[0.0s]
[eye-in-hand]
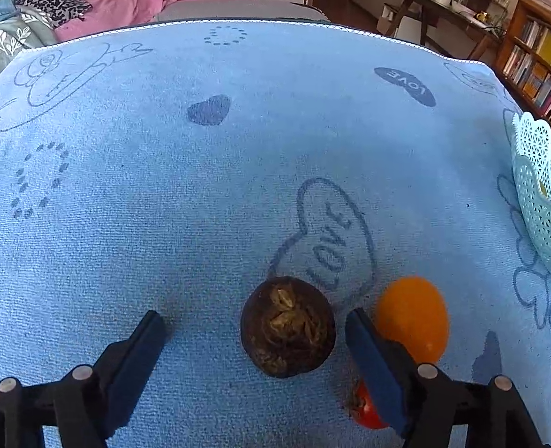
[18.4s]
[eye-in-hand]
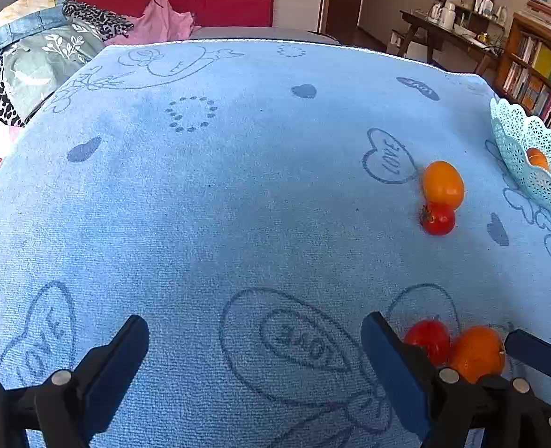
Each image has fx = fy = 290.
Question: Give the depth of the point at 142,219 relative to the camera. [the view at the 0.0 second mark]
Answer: Approx. 0.140 m

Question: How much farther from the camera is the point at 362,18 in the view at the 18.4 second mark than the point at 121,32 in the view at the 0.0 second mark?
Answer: 3.768 m

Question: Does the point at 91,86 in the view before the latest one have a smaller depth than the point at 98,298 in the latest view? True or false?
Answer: False

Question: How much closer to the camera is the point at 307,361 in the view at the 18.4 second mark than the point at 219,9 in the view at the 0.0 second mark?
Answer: 1.242 m

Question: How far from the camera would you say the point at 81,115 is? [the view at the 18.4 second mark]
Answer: Approx. 0.243 m

